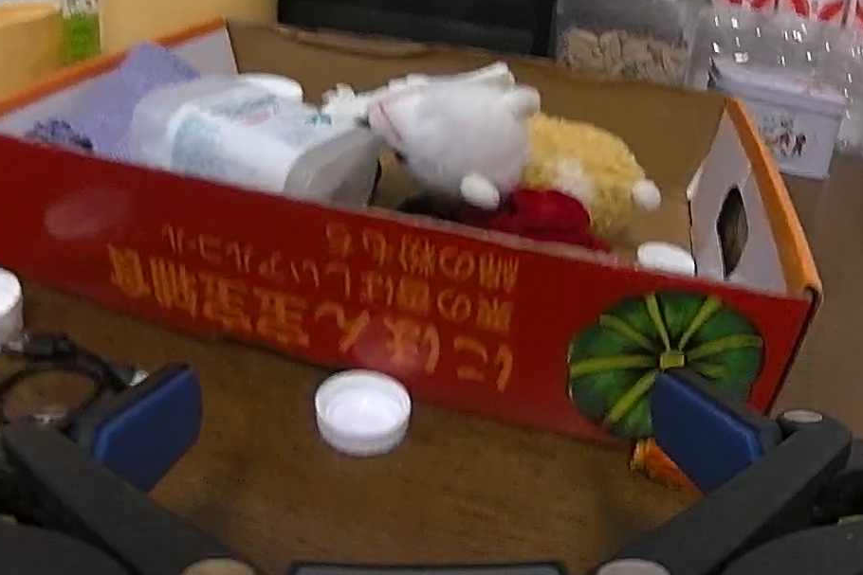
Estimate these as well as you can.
Measured in real life, the longer item of the white plush toy and the small white cap located at (362, 413) is the white plush toy.
If the robot picked up the small white cap located at (362, 413), it would carry it to the seed container located at (618, 15) by moving it to the right in the frame.
To place the white plastic bottle at the white plush toy, the robot would have to move it horizontally to the right in the image.
Going from the red cardboard box located at (334, 280) to the white plastic bottle located at (248, 134) in camera left/right, up/down and forward/back terms: 36 millimeters left, 49 millimeters up and 32 millimeters forward.
